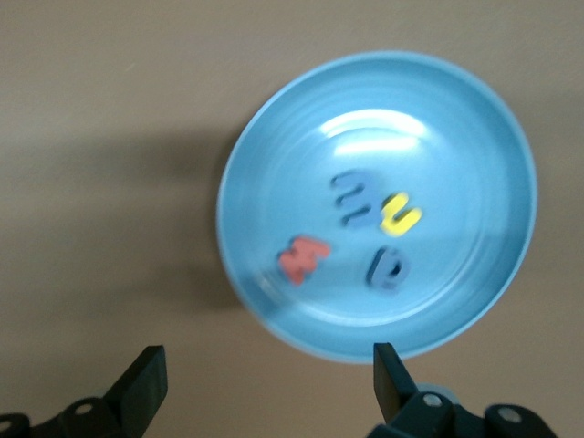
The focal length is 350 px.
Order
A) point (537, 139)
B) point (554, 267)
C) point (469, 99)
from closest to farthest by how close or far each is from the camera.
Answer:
point (469, 99) → point (537, 139) → point (554, 267)

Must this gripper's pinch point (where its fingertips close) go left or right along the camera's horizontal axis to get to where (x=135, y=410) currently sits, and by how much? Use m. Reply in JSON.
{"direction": "left", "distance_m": 0.044}

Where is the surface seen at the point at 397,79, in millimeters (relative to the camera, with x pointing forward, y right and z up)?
(209, 62, 84)

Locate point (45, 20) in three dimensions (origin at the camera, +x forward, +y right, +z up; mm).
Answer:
(208, -148, 119)

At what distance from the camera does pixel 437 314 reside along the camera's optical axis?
24.5 centimetres

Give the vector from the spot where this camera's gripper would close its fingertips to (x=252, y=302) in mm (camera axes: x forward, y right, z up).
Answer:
(66, -16, 6)

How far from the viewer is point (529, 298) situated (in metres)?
0.260

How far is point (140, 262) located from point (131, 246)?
0.48 inches

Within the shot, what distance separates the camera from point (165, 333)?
0.855 ft

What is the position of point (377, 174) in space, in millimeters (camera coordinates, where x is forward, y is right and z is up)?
(232, 55, 30)

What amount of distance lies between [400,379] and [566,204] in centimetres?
20.8

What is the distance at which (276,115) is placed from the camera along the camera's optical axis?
0.207 meters

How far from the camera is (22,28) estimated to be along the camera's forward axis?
209mm

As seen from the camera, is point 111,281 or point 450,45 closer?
point 450,45

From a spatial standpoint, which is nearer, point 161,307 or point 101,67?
point 101,67

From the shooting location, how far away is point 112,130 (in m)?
0.225

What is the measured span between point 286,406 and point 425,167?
0.688ft

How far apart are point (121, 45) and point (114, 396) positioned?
0.648 ft

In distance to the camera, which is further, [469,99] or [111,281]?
[111,281]

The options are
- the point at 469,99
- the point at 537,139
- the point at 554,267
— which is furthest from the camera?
the point at 554,267

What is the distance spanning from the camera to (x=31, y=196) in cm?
23.4

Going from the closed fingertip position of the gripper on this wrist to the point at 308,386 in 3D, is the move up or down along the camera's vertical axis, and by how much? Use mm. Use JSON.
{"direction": "down", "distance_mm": 70}

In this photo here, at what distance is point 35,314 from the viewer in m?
0.254

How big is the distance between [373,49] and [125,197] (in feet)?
0.613

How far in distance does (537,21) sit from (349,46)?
11.6 cm

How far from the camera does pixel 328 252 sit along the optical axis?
239 millimetres

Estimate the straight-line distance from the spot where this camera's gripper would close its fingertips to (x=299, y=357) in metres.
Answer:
0.114
